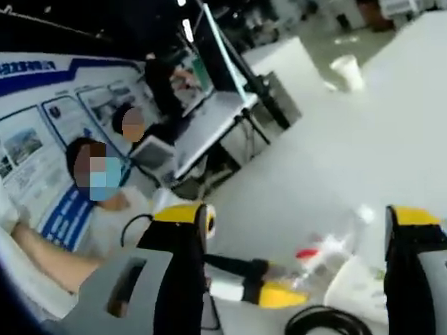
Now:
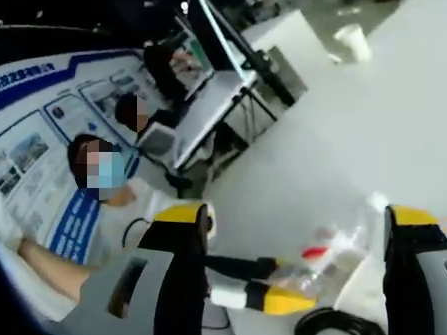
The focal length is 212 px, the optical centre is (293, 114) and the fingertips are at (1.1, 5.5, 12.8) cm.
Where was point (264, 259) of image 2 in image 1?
[258, 261]
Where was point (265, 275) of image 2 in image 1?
[260, 274]
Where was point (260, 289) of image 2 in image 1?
[257, 283]
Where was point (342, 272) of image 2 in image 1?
[331, 272]
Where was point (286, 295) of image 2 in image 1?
[280, 290]
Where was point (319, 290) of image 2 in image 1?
[310, 288]
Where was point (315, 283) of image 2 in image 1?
[306, 281]
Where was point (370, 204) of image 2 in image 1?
[359, 215]
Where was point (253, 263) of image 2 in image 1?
[248, 264]
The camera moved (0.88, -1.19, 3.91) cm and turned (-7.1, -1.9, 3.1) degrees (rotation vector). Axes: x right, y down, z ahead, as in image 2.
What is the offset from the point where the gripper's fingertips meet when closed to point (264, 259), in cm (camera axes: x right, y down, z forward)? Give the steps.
Match in image 1: (258, 261)
Lens distortion: significant, but it mostly cancels in the depth
Without the rotation = (258, 261) rotated by (7.1, 1.9, -3.1) degrees = (274, 226)
Disparity in y = 226 − 259 = -33 px
Pixels from centre = 226 − 114 = 112 px
Depth = (focal length × move down − pixels from centre × move ahead) ÷ disparity = (212 × (-1.19) − 112 × 3.91) ÷ (-33) = (-252.28 − 437.92) ÷ (-33) = -690.2 ÷ (-33) = 20.9 cm
Right of the camera ≈ -3.4 cm
Down from the camera ≈ 17.4 cm
From the fingertips = (right, down, depth) − fingertips = (-3.4, 17.4, 20.9) − (1.1, 5.5, 12.8) = (-4.5, 11.9, 8.1) cm
Between the fingers? no
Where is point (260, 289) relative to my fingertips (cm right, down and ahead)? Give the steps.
Match in image 1: (257, 283)
Lens distortion: too large to triangulate
Depth ≈ 15.0 cm
Right of the camera ≈ -3.1 cm
Down from the camera ≈ 16.9 cm
From the fingertips = (right, down, depth) − fingertips = (-3.1, 16.9, 15.0) − (1.1, 5.5, 12.8) = (-4.2, 11.4, 2.2) cm
Between the fingers? no
